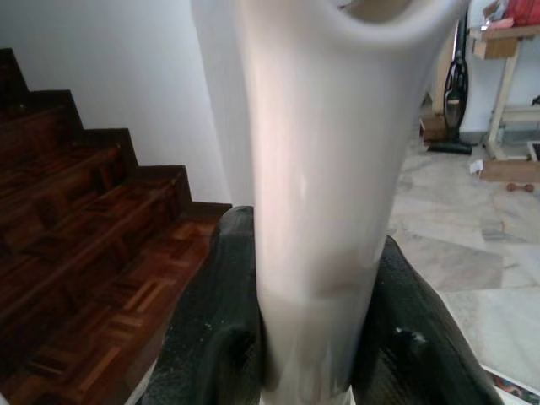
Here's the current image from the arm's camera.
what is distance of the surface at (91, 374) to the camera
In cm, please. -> 82.3
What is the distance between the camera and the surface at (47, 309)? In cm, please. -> 88.6
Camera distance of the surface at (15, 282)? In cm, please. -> 88.9
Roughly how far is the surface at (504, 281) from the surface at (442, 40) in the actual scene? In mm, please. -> 1306
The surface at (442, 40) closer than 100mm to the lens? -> yes
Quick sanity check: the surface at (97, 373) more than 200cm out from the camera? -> no
